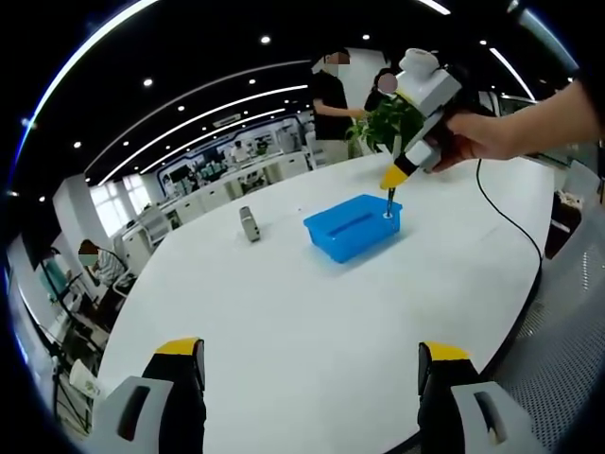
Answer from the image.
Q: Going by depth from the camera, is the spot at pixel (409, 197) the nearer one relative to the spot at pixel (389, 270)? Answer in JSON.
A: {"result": false}
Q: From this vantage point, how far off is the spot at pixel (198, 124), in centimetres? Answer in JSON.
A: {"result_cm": 403.3}
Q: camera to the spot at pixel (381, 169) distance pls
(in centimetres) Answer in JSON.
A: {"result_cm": 80.3}
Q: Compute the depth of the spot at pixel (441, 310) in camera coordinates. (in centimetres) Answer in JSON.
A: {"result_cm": 20.0}
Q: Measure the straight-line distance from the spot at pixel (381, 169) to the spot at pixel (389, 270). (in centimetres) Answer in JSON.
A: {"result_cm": 66.1}
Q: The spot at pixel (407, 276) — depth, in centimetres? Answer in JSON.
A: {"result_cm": 26.7}
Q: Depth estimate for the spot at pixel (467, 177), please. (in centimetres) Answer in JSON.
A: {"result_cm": 53.8}
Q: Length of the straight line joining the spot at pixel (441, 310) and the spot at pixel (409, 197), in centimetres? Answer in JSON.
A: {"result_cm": 37.9}
